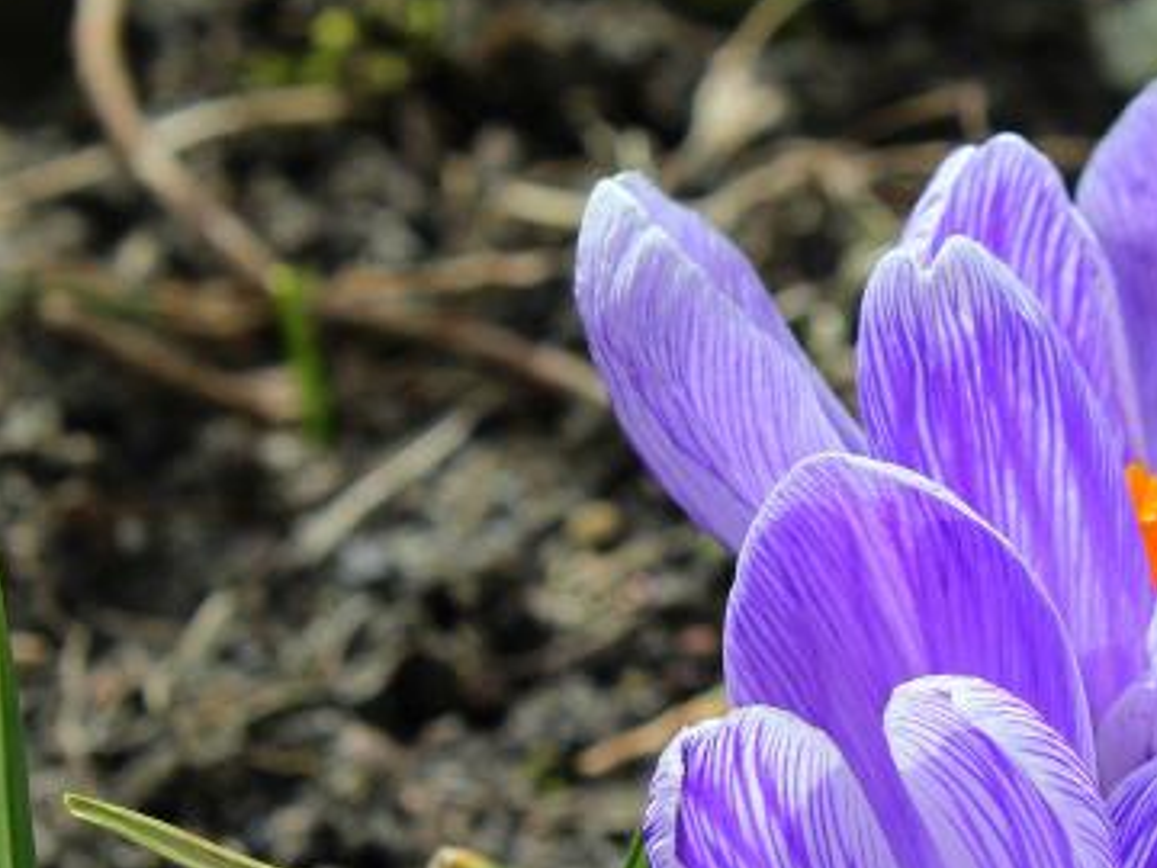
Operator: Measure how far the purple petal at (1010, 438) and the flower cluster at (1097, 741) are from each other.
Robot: Close to 2.5 cm.
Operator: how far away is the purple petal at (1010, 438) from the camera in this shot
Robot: I'd estimate 21.8 cm.
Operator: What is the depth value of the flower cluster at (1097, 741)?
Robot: 22.9 cm from the camera.
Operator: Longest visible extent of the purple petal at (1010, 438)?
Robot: close to 3.4 cm
